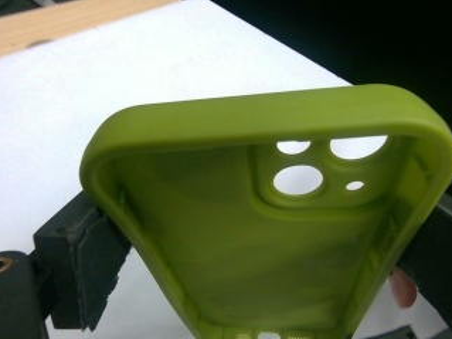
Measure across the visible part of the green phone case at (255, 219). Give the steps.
Physical size ≈ 7.3 cm
Edges: (122, 231), (436, 205)
Size in the image = √((436 − 122)² + (231 − 205)²) = 315 px
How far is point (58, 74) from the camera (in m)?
0.295
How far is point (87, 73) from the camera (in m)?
0.306
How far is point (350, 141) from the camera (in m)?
0.341
